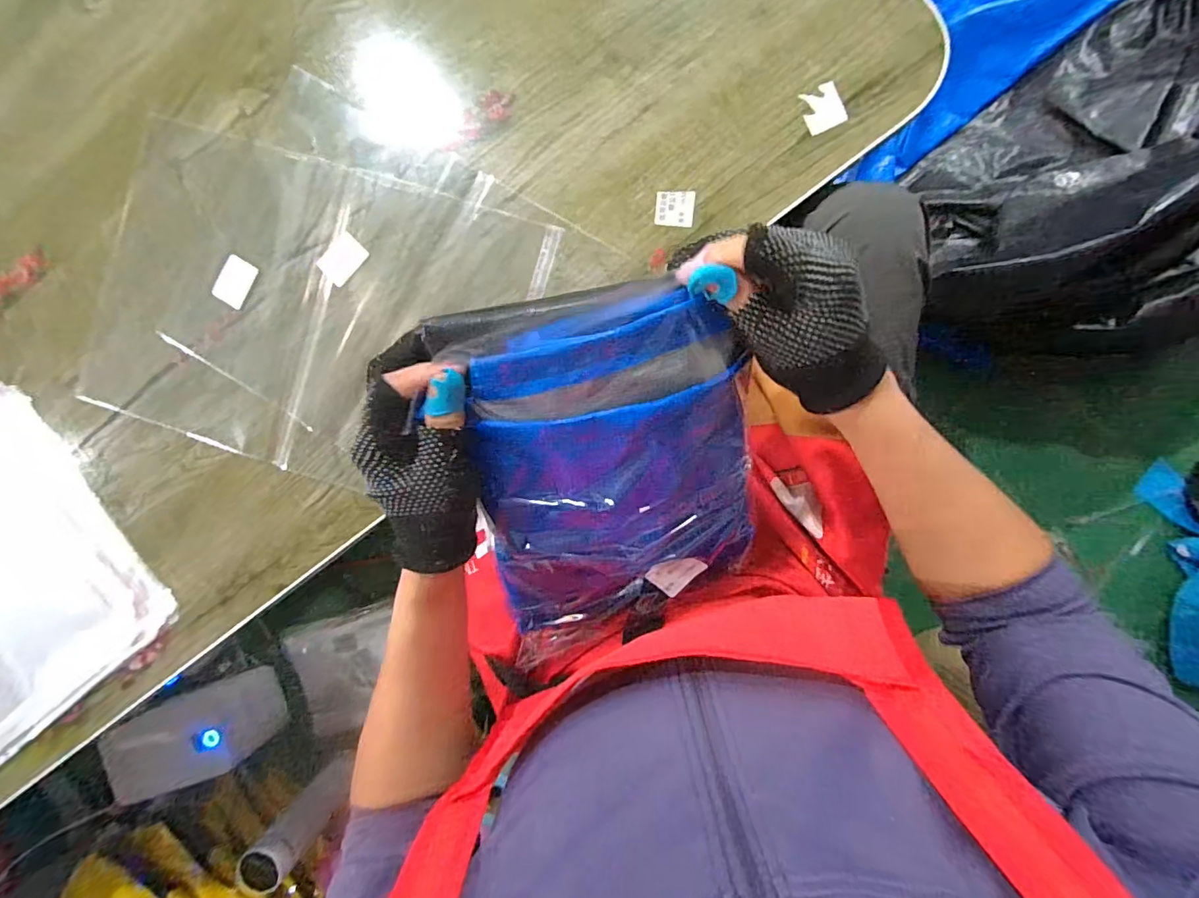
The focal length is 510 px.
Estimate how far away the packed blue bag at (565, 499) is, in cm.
35.6
